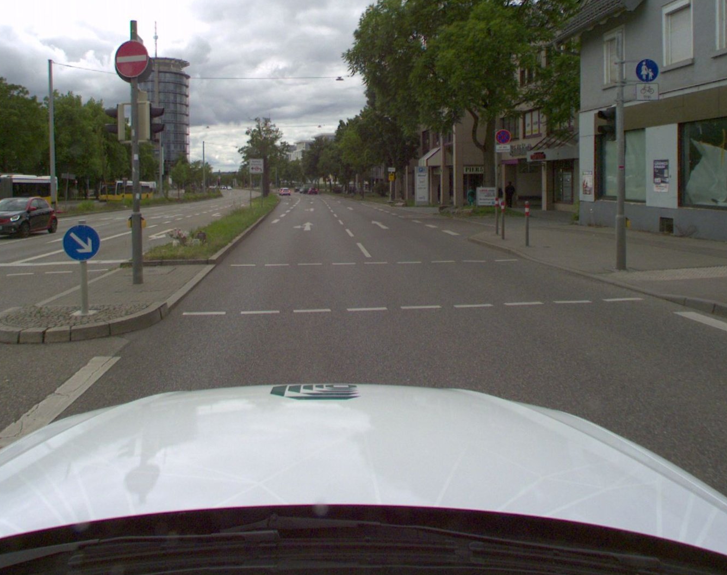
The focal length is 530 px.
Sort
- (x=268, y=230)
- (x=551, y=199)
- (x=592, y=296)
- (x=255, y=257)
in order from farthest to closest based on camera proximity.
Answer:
(x=551, y=199), (x=268, y=230), (x=255, y=257), (x=592, y=296)

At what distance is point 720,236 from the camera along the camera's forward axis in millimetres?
13002

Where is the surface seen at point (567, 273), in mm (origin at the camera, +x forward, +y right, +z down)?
(9713, 3473, -315)

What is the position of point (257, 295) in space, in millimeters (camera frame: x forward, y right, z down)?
(7461, -1523, 95)

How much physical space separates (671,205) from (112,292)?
44.9ft

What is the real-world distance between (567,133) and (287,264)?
1723cm

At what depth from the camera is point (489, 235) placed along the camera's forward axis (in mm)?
15653

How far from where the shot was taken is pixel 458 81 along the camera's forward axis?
833 inches

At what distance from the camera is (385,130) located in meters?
43.9

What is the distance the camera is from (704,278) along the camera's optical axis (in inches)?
337

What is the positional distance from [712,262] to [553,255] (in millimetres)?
2689

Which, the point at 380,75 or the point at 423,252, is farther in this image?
the point at 380,75

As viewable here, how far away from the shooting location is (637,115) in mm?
15299

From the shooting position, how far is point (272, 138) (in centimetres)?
6691

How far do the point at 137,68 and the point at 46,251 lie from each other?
8.72 metres

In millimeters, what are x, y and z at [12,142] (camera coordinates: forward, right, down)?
(46197, -34187, -13561)

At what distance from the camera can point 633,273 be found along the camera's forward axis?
9.28 metres

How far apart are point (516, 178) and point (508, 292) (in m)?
32.2

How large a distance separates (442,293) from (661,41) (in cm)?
1123

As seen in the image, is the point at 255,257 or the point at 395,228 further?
the point at 395,228

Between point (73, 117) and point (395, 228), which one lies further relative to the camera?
point (73, 117)

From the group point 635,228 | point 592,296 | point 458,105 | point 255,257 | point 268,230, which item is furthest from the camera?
point 458,105

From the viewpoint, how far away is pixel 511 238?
579 inches
